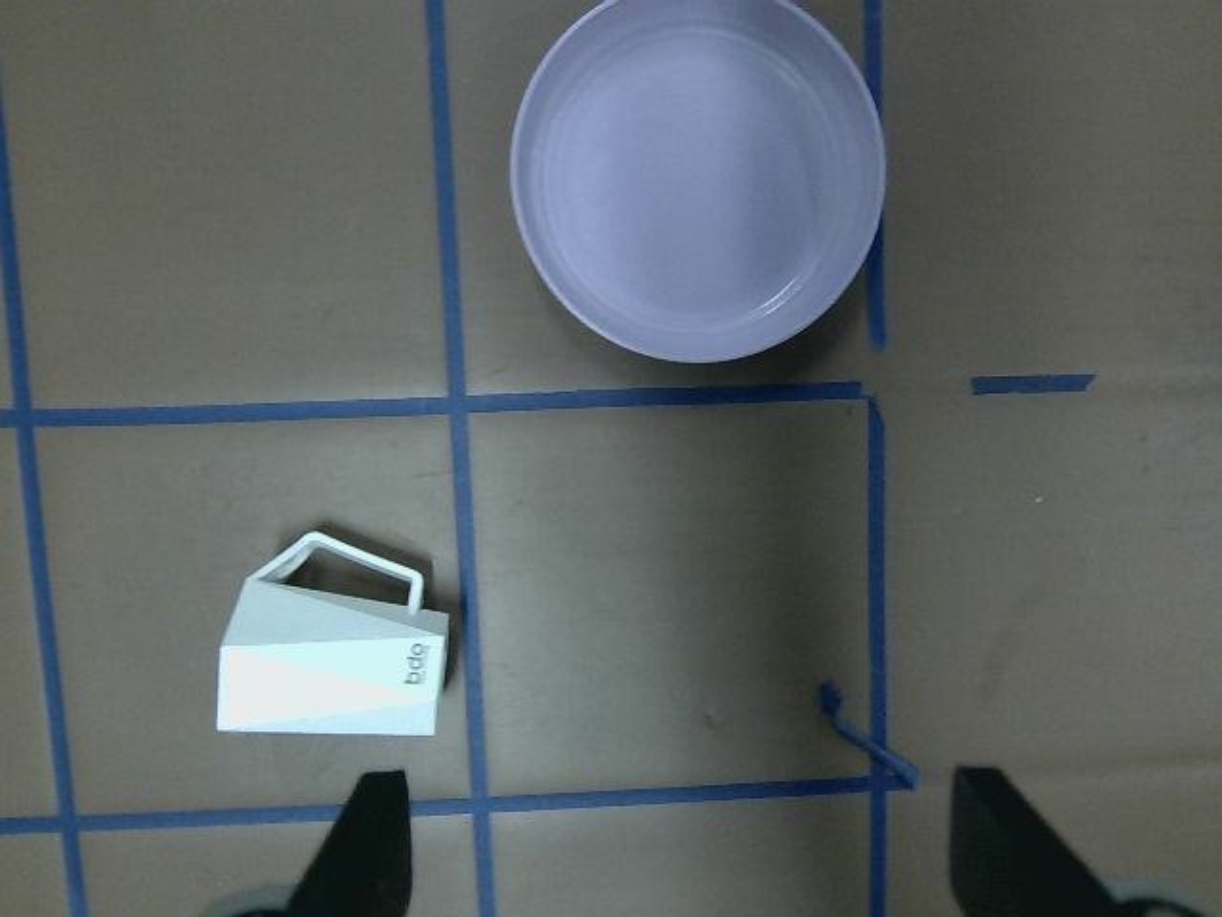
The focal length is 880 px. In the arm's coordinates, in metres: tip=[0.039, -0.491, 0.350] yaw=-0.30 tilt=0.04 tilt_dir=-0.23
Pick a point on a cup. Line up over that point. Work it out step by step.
Cup: pixel (329, 684)
Going straight down, the gripper lands at: (612, 498)
Error right in the image ≈ -0.146 m
Error up in the image ≈ -0.084 m
Image right, in the arm's axes = (cos(yaw), sin(yaw)) = (cos(-0.30), sin(-0.30)) = (0.955, -0.296)
Image up, in the arm's axes = (-sin(yaw), cos(yaw)) = (0.296, 0.955)
Move = error right × image right + error up × image up = -0.146 × (0.955, -0.296) + (-0.084) × (0.296, 0.955) = (-0.164, -0.037) m
Target = tip + move = (0.039, -0.491) + (-0.164, -0.037) = (-0.125, -0.528) m
Distance to move = √((-0.164)² + (-0.037)²) = 0.168 m
Lined up to begin with (within 0.02 m)? 0.168 ≥ 0.02, so no
